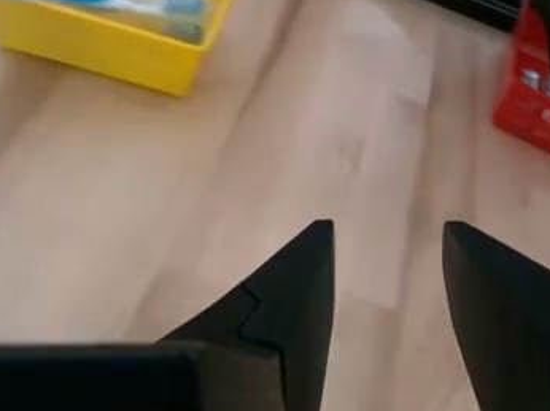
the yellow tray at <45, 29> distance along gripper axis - 22.4 cm
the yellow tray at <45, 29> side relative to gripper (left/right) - left
